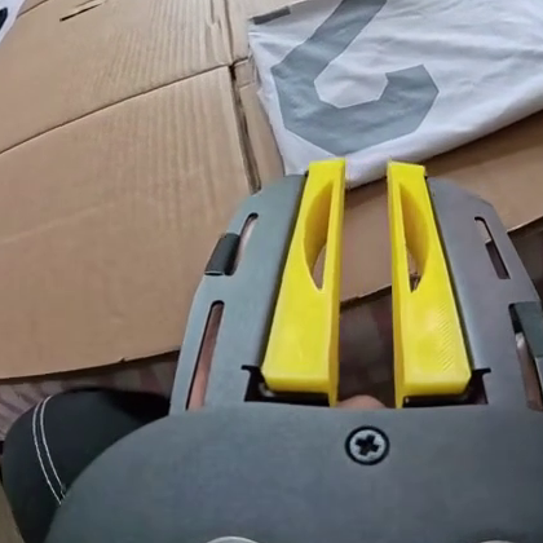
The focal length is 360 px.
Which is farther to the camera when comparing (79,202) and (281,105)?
(79,202)

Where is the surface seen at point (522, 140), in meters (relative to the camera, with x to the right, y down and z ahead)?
(0.235, -0.113, 0.269)

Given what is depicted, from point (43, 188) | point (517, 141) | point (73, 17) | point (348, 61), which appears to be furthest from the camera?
point (73, 17)

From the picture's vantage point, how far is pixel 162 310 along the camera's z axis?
0.31m

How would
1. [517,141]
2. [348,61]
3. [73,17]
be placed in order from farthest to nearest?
[73,17] → [348,61] → [517,141]

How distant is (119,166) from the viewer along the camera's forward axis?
0.38 meters

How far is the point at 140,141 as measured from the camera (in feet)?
1.26

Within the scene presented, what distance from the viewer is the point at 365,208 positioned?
0.979ft

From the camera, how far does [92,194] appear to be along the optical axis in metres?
0.37

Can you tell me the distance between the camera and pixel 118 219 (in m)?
0.35

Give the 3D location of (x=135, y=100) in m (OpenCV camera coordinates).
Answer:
(-0.182, -0.201, 0.416)

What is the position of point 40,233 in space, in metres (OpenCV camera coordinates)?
(-0.260, -0.025, 0.375)

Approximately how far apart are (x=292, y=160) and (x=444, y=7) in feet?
0.91

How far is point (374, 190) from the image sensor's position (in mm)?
302

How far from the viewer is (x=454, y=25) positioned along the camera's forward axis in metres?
0.30

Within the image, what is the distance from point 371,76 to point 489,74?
0.407ft

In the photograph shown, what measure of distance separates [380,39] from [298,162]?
184mm

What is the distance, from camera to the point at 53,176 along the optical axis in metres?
0.40

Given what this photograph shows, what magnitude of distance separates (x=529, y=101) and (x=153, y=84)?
440 mm

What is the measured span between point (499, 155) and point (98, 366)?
404 mm

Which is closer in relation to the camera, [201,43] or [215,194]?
[215,194]

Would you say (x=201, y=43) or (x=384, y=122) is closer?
(x=384, y=122)

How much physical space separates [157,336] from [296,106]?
24.4 centimetres
